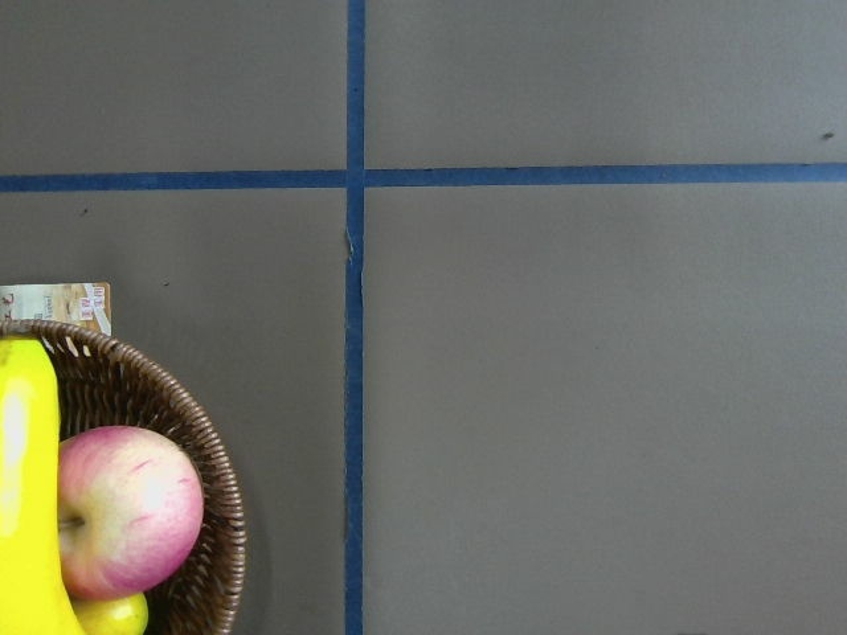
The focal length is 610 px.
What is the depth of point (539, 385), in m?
0.343
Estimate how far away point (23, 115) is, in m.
0.358
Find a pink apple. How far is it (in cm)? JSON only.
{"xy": [130, 490], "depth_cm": 27.4}
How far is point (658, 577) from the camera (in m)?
0.340
